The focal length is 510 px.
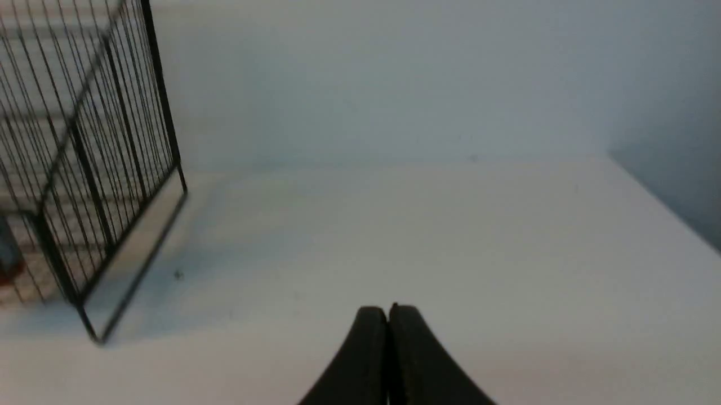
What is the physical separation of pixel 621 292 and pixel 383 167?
0.998 feet

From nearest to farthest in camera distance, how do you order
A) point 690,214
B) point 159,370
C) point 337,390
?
point 337,390
point 159,370
point 690,214

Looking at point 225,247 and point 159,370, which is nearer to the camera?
point 159,370

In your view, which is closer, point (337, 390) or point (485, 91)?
point (337, 390)

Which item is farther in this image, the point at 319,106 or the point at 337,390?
the point at 319,106

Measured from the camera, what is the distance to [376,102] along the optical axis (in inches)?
22.94

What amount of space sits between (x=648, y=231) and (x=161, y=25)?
0.520 meters

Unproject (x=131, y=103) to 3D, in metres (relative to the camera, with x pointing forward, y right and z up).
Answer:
(0.505, -0.236, 0.106)

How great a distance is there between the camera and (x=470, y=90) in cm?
57.9

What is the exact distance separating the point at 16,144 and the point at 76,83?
3.99 inches

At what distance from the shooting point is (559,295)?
0.397 m

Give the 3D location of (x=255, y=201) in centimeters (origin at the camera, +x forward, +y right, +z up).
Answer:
(54.3, -12.3, 1.1)

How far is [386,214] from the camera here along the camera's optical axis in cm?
51.7

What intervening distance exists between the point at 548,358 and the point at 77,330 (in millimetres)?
325

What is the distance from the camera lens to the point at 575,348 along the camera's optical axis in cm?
34.5

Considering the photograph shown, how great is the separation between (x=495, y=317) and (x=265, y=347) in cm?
16.5

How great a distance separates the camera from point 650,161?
0.643 meters

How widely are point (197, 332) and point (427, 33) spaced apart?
375 mm

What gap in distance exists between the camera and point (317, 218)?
1.668 feet

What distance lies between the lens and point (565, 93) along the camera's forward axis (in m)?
0.585

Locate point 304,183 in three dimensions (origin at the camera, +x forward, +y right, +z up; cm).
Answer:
(58.1, -7.6, 3.2)

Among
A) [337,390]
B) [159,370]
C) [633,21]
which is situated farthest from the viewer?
[633,21]

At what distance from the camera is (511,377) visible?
32.3 cm
